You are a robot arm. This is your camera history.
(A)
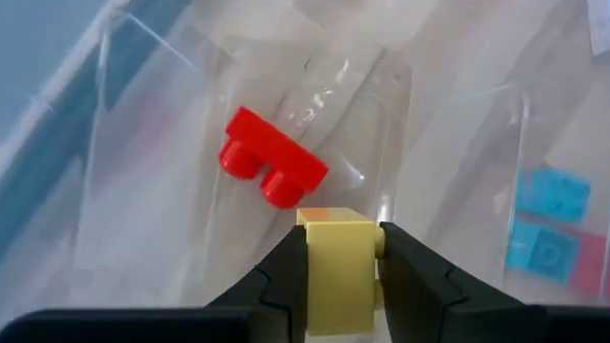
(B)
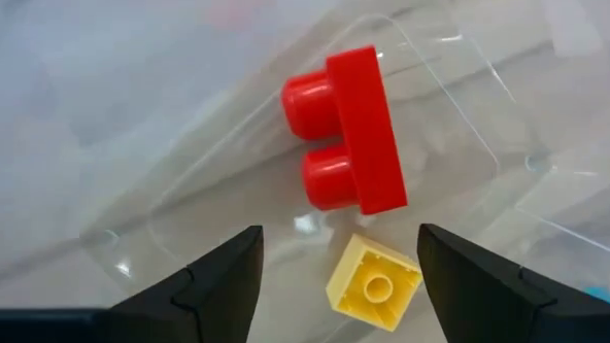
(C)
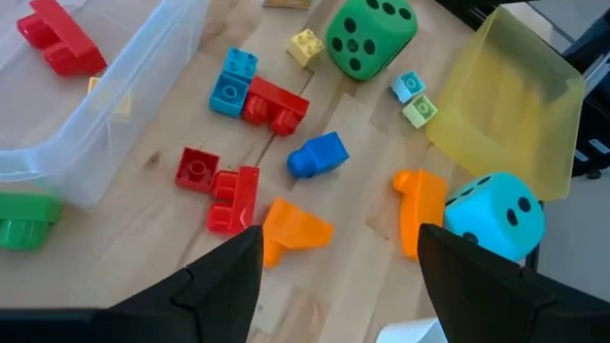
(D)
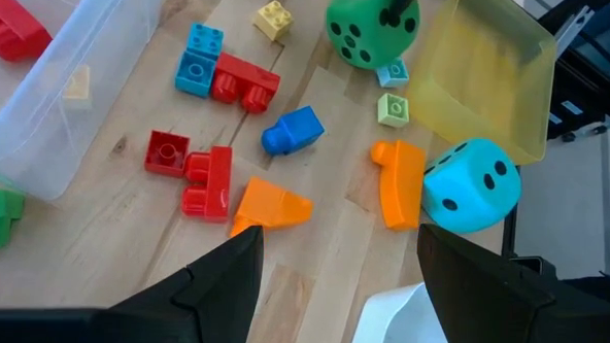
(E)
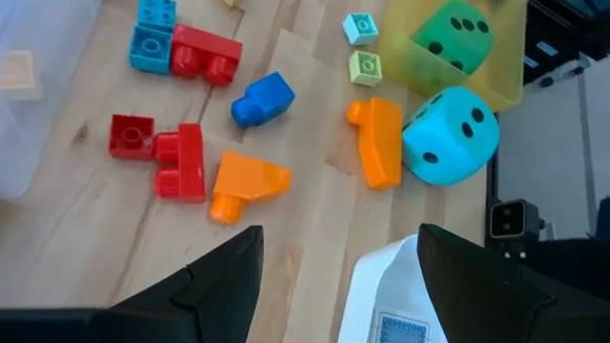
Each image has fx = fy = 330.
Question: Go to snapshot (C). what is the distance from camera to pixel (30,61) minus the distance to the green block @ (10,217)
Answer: 2.7 inches.

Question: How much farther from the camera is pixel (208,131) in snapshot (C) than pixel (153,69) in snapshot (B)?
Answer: 7.4 inches.

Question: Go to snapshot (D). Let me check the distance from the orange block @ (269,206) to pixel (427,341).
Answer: 8.4 inches.

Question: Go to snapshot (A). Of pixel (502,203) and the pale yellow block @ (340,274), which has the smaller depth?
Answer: The pale yellow block @ (340,274).

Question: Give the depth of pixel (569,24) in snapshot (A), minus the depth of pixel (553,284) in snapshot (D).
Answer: 7.1 inches.

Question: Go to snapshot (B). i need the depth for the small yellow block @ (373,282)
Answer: 6.3 inches.

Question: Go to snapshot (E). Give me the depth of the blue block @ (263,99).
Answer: 12.5 inches.

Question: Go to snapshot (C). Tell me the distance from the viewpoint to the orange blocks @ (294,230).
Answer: 11.8 inches.

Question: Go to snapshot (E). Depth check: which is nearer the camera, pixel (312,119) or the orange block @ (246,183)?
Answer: The orange block @ (246,183).

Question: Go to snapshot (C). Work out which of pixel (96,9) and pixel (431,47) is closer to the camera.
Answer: Pixel (96,9).

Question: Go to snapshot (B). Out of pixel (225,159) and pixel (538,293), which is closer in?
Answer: Pixel (538,293).

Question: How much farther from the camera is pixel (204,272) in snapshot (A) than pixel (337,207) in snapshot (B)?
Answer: 3.1 inches.

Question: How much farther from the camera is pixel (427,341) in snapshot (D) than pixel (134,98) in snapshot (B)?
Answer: 7.0 inches.

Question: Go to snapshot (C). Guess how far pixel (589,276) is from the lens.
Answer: 69.5 inches.

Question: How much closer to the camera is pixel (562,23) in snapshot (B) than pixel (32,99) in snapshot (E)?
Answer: 2.4 inches.

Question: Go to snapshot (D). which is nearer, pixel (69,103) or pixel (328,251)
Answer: Pixel (69,103).

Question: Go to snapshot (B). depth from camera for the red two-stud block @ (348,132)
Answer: 5.2 inches.

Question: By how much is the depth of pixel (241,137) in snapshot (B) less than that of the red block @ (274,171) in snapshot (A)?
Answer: 1.7 inches.

